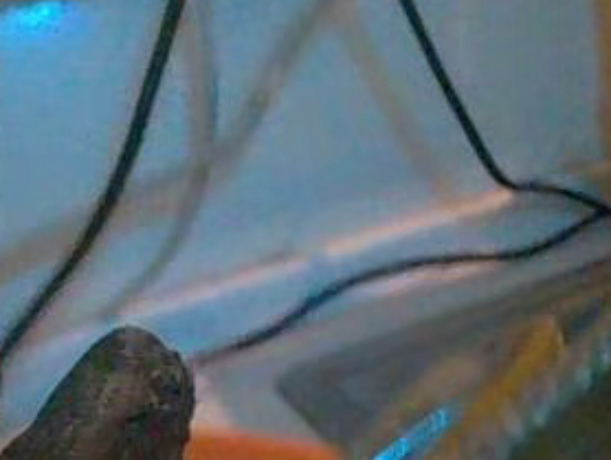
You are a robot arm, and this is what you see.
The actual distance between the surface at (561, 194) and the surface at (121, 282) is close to 25.5 cm.
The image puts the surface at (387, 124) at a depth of 51.0 cm.
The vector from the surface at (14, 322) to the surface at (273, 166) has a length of 15.7 cm.
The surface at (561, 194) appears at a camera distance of 51.8 cm.
